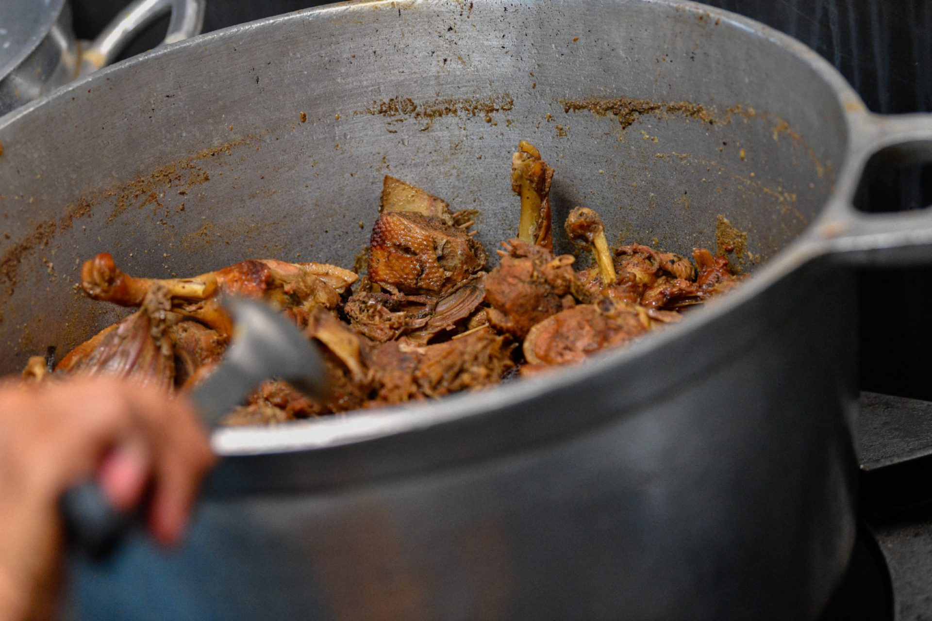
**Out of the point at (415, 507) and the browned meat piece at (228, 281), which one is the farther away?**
The browned meat piece at (228, 281)

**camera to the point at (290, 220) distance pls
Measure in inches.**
Approx. 29.0 in

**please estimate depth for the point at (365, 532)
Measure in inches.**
Approx. 17.4 in

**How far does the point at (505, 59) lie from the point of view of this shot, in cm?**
Approx. 70.2 cm

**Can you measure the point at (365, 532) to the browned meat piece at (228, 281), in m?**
Approx. 0.256 m

